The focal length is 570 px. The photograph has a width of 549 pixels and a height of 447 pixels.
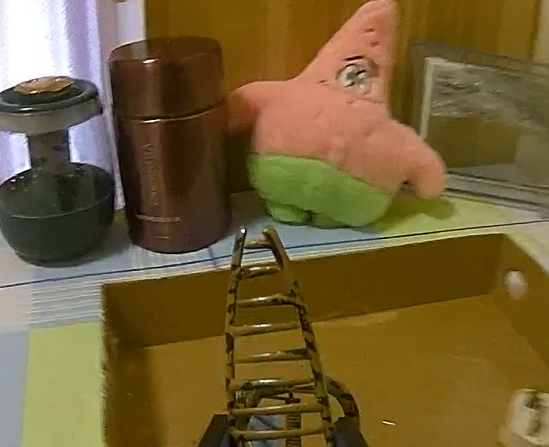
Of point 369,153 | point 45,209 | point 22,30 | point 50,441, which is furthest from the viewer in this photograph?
point 22,30

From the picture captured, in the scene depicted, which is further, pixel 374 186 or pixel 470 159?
pixel 470 159

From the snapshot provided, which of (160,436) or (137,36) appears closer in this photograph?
(160,436)

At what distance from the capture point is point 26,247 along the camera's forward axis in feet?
1.647

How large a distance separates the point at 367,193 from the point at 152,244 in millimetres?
215

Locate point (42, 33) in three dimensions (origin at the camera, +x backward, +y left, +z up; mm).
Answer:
(-1270, 571, 483)

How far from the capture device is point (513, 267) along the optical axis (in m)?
0.451

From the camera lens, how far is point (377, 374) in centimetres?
39.9

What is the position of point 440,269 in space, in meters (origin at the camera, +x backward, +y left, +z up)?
(-0.460, -0.139, -0.036)

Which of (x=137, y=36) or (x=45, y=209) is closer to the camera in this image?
(x=45, y=209)

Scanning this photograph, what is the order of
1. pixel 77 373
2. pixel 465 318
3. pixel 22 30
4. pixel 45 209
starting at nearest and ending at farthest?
pixel 77 373 → pixel 465 318 → pixel 45 209 → pixel 22 30

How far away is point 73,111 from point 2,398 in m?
0.252

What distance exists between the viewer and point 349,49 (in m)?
0.568

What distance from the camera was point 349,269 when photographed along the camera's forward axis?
43.6cm

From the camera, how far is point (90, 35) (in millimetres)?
1300

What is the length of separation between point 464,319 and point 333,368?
0.132 m

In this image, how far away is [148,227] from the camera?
54.1 cm

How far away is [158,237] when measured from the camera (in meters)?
0.541

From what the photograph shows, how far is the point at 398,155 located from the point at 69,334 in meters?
0.351

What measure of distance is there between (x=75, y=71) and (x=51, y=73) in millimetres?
61

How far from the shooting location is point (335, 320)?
1.482 feet

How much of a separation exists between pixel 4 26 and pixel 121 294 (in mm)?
1153

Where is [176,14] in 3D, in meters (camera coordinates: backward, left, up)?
(-0.549, 0.100, 0.216)
